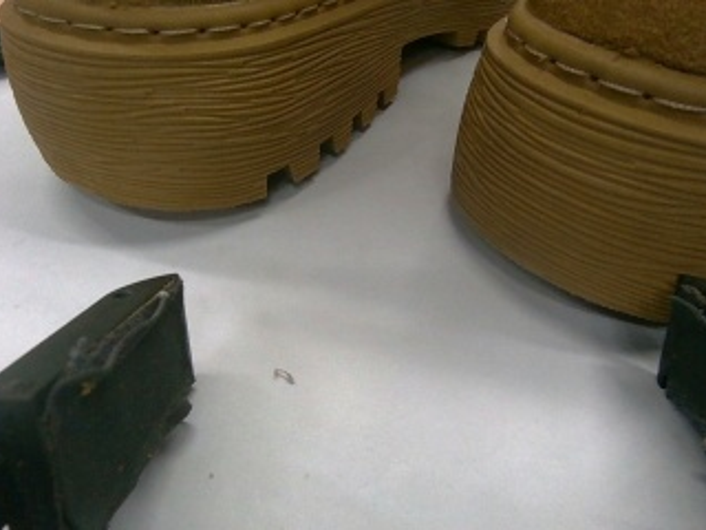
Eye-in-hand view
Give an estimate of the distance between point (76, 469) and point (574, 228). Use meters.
0.092 m.
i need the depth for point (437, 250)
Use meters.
0.125 m.
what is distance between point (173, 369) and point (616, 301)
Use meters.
0.088 m.
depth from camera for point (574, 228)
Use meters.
0.095 m.
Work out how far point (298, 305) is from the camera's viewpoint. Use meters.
0.114 m.
